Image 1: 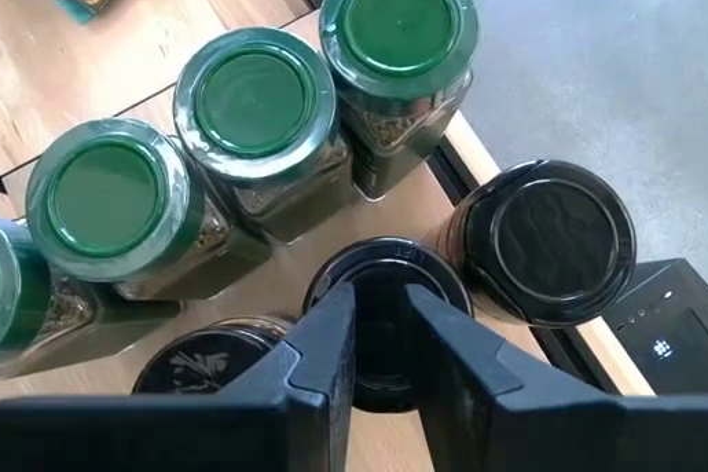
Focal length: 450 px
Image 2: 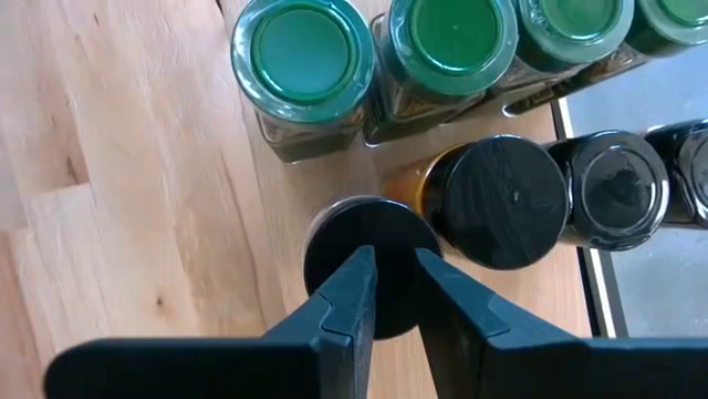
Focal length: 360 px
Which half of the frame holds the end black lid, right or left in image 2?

right

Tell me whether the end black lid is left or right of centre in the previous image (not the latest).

right

